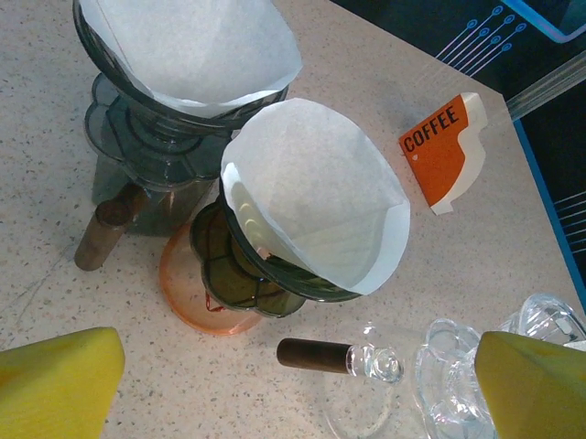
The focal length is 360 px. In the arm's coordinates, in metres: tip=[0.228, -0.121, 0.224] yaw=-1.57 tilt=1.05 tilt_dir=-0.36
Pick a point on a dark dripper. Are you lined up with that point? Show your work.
Dark dripper: pixel (266, 275)
Going straight down, the gripper lands at: (144, 380)
Offset right in the image: about 0.016 m
Offset up in the image: about 0.037 m
Image right, in the arm's axes = (cos(yaw), sin(yaw)) = (cos(-1.57), sin(-1.57)) = (0.001, -1.000)
Image up, in the arm's axes = (-sin(yaw), cos(yaw)) = (1.000, 0.001)
Move = offset right * image right + offset up * image up = 0.016 * (0.001, -1.000) + 0.037 * (1.000, 0.001) = (0.037, -0.016) m
Goal = tip + move = (0.228, -0.121) + (0.037, -0.016) = (0.265, -0.137) m
Length of the move = sqrt(0.037^2 + (-0.016)^2) = 0.040 m
Lined up (within 0.02 m)? 0.040 >= 0.02, so no
